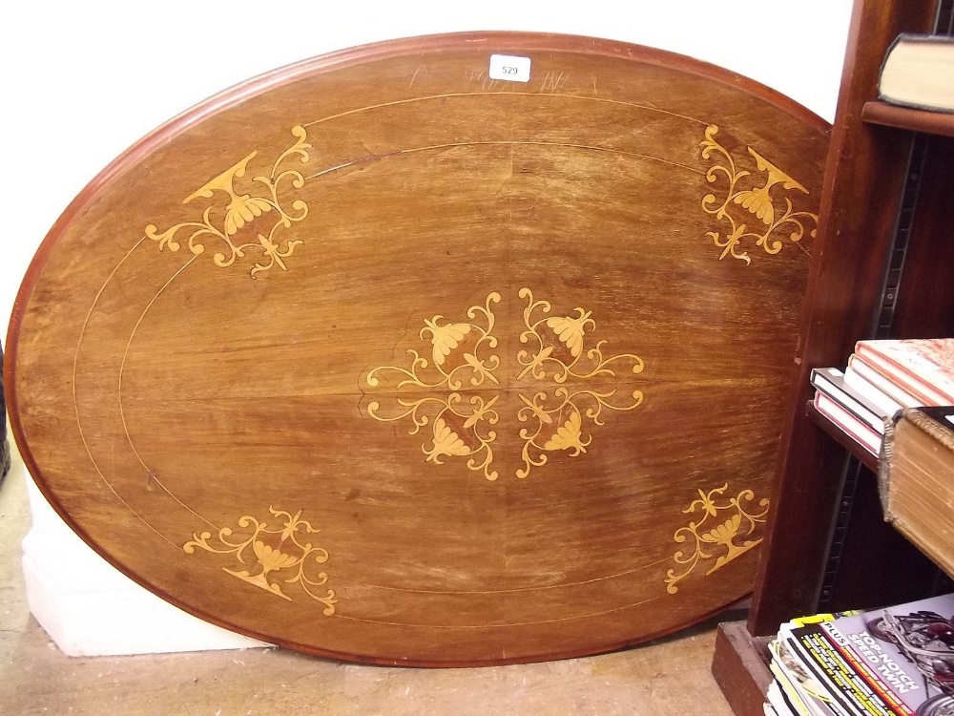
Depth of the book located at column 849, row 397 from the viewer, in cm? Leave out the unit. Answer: 139.6
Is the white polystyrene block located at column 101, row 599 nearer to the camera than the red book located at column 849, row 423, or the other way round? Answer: red book
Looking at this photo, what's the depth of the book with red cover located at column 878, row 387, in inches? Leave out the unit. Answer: 53.8
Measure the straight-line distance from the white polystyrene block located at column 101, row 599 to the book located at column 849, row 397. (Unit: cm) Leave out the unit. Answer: 105.1
